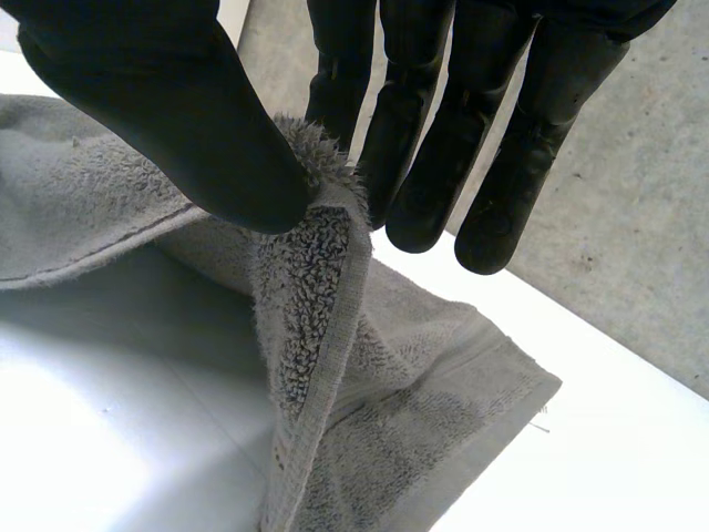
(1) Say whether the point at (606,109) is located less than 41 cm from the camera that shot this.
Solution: Nope.
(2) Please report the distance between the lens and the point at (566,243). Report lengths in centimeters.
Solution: Close to 62.0 cm.
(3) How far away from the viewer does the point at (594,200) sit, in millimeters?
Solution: Around 592 mm.
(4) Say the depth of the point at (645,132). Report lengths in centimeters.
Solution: Depth: 54.8 cm.
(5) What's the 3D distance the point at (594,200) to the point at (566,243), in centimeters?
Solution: ~6.9 cm
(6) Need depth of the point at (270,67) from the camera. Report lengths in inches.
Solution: 34.4 in.
